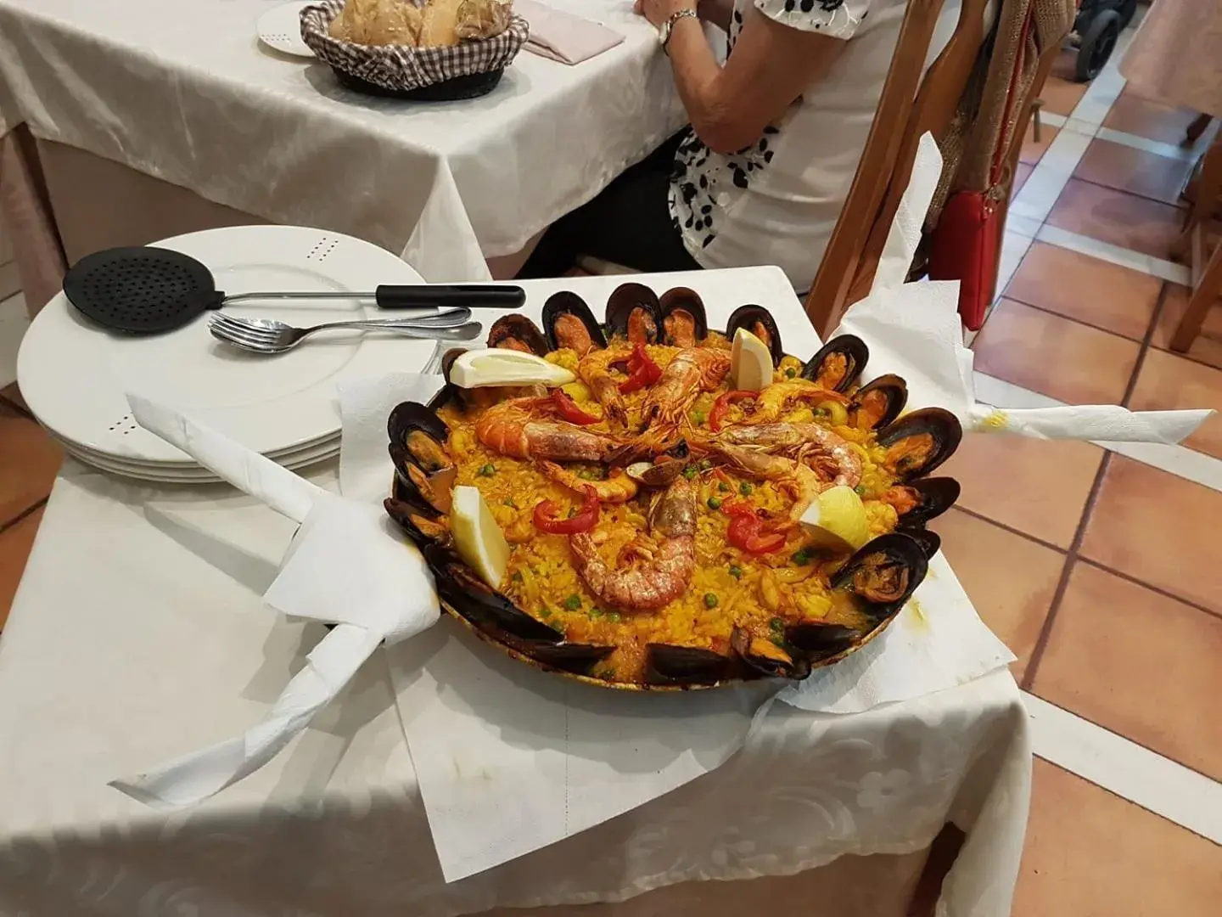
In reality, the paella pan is 35.4 centimetres wide.
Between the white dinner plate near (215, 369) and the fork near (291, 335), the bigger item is the white dinner plate.
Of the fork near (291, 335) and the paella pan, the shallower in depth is the paella pan.
